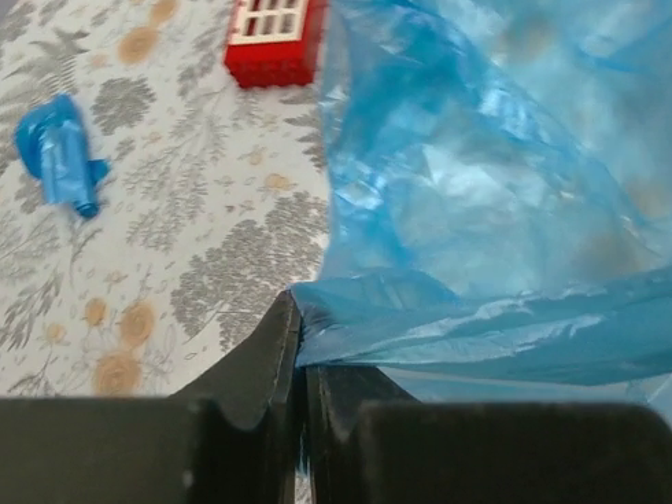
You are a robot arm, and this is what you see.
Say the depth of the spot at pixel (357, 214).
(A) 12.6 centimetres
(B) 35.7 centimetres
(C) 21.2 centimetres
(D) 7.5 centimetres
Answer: (B)
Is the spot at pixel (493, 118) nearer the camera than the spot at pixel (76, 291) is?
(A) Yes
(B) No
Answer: (A)
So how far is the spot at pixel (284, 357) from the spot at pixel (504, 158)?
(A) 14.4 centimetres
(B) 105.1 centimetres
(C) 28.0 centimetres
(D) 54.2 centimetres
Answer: (C)
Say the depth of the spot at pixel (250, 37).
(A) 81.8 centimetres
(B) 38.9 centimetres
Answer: (B)
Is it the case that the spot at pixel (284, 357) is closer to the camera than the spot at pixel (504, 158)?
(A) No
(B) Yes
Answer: (B)
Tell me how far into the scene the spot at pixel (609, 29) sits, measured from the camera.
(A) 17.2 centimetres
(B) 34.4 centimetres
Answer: (B)
